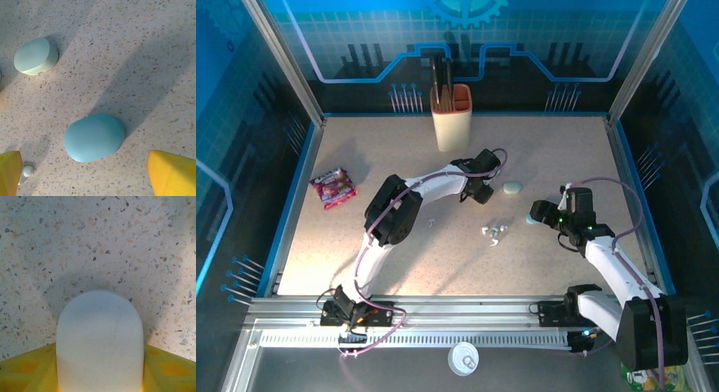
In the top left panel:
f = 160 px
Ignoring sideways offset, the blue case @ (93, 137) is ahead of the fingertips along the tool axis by 4.8 cm.
